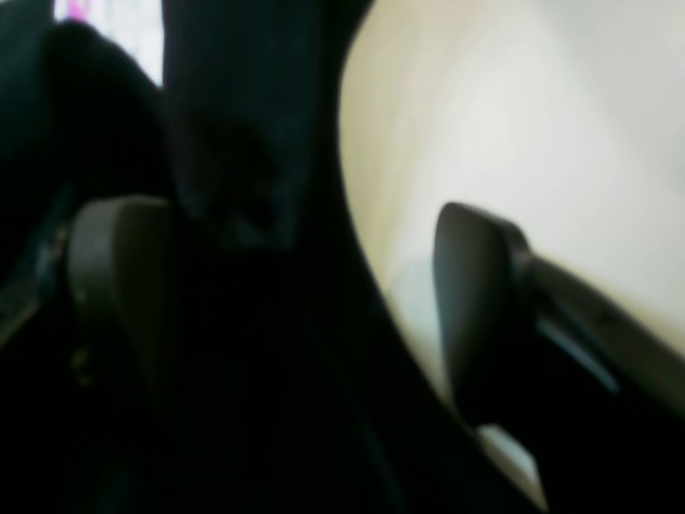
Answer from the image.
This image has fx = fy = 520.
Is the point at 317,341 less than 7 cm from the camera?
no
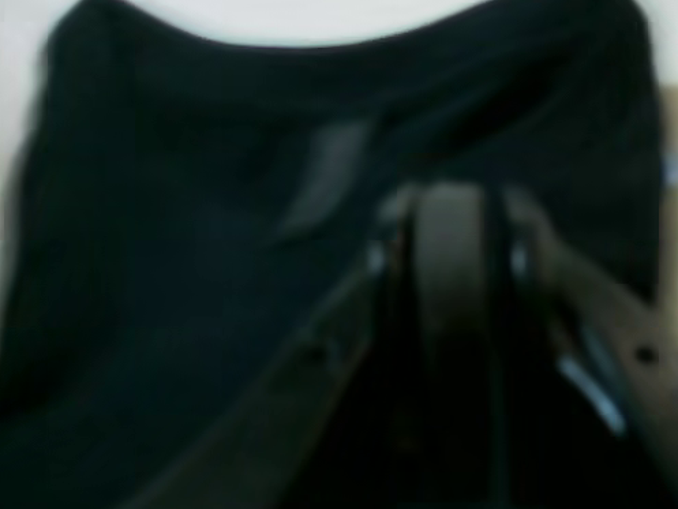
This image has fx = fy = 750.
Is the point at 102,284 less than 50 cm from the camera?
yes
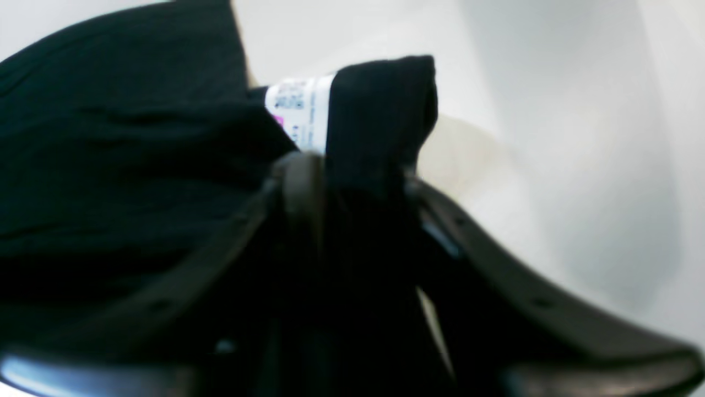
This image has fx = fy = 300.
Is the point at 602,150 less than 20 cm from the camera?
yes
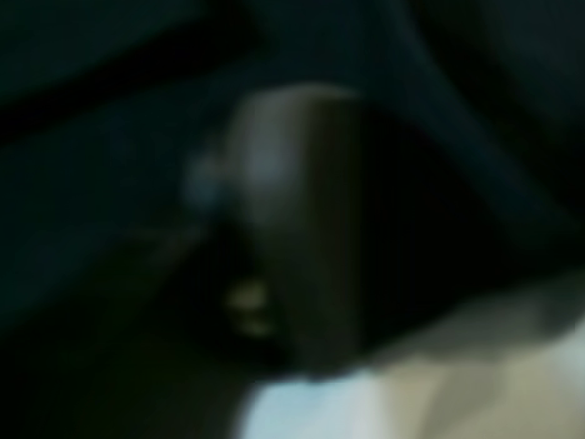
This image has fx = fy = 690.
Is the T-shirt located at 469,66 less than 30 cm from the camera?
yes
